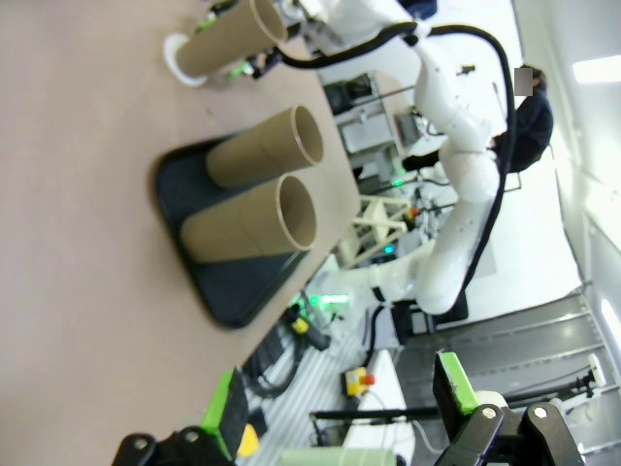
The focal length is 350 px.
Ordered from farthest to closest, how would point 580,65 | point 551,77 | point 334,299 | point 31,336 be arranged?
1. point 551,77
2. point 580,65
3. point 334,299
4. point 31,336

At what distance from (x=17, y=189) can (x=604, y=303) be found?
15.378ft

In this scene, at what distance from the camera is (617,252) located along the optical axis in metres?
2.743

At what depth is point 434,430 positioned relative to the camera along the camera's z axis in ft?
7.761

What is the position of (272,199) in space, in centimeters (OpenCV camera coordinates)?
(-3.9, -4.0, 35.4)

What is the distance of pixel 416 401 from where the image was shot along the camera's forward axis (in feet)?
10.803

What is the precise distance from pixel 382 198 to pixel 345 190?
1.309 m

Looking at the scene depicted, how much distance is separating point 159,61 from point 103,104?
135 millimetres

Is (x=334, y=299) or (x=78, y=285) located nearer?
(x=78, y=285)

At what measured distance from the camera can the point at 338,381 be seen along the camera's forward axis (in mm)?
1052

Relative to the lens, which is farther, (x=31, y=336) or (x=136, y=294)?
(x=136, y=294)

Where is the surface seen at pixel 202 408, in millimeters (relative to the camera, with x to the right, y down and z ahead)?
(-137, 212, 398)

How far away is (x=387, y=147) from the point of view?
7.592 feet

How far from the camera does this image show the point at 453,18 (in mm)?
2379

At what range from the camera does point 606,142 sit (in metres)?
2.482

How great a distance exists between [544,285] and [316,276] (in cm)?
317.1

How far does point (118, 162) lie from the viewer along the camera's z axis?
362mm
